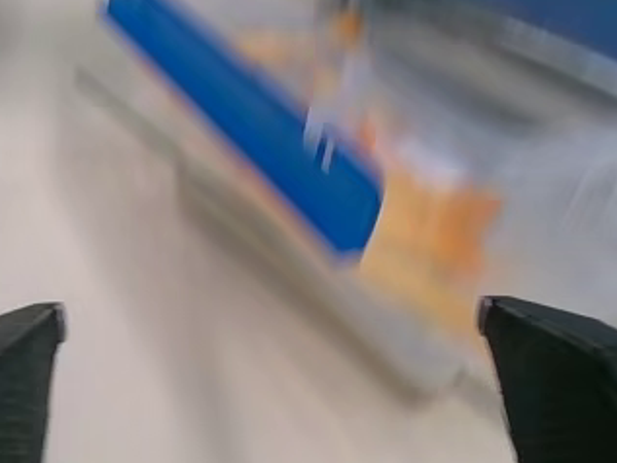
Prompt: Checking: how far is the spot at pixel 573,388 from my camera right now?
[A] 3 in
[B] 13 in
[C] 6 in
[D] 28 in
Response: [A] 3 in

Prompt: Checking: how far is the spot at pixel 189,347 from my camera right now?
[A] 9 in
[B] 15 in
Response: [A] 9 in

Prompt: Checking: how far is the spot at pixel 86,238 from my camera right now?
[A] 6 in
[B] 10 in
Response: [B] 10 in

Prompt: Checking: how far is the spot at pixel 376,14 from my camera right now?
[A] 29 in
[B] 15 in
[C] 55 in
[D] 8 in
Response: [B] 15 in

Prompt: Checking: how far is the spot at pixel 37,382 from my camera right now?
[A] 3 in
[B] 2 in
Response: [A] 3 in

